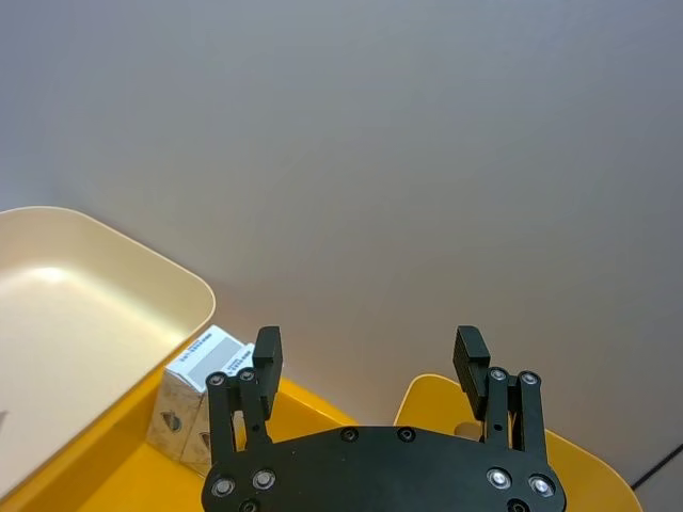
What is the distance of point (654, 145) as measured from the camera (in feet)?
0.85

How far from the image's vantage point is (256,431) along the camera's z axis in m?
0.13

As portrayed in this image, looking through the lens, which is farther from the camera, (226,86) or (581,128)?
(226,86)

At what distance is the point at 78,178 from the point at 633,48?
50.5cm

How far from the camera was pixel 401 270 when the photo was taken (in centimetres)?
35.7

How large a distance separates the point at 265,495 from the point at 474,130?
0.27 metres

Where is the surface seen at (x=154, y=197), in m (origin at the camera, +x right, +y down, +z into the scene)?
(-0.192, -0.059, 0.425)

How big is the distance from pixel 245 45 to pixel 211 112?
6.6cm

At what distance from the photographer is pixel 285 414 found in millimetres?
374

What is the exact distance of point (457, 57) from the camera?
28.1cm

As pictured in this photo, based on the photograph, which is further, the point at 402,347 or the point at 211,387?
the point at 402,347

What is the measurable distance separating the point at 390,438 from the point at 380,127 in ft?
0.82

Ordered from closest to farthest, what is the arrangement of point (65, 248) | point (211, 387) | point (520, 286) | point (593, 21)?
point (211, 387) < point (593, 21) < point (520, 286) < point (65, 248)

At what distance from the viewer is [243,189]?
383 mm

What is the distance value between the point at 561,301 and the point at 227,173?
30.0 centimetres

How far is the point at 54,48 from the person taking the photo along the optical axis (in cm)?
39.6

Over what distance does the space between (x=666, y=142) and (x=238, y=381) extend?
0.28m

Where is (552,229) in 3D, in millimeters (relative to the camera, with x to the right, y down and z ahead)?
(150, -19, 301)

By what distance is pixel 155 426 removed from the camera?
1.109 feet

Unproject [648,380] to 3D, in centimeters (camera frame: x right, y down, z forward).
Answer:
(23.3, 9.5, 31.7)

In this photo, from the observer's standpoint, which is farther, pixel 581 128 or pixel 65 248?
pixel 65 248

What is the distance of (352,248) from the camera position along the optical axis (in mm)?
365

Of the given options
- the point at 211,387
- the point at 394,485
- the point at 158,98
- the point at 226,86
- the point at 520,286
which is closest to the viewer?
the point at 394,485
